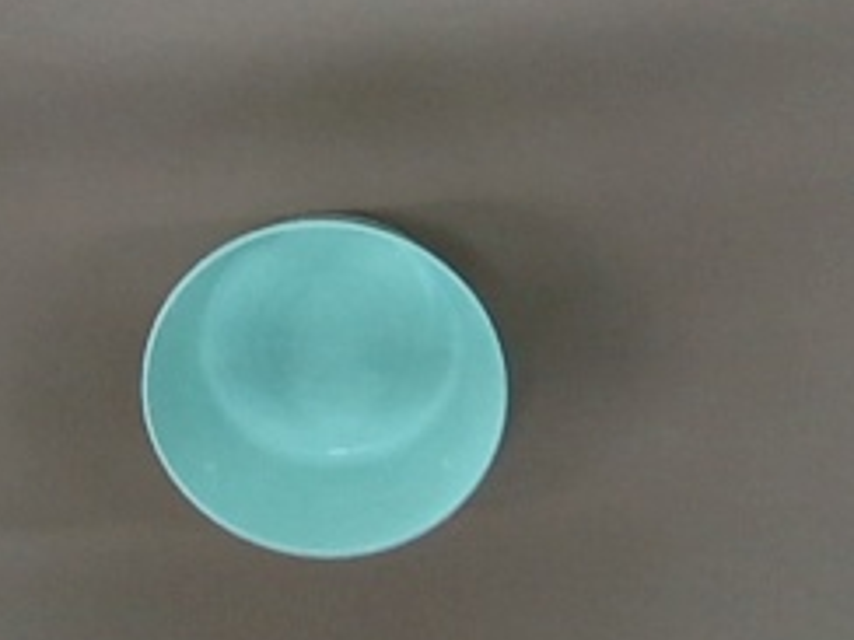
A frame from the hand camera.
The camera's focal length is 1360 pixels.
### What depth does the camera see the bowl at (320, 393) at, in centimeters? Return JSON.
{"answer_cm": 49.2}

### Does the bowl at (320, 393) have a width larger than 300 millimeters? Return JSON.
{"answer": false}

